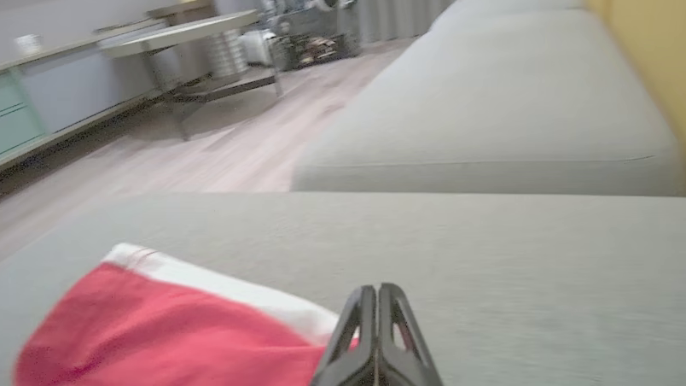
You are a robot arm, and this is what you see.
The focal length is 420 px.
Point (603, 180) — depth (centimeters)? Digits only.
50.0
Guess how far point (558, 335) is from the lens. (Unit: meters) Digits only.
0.216
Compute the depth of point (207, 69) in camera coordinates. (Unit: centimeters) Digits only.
361.5
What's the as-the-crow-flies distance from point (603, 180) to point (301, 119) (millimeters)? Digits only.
1762
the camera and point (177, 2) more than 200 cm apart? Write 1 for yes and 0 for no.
1
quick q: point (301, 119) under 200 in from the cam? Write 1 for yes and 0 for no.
1
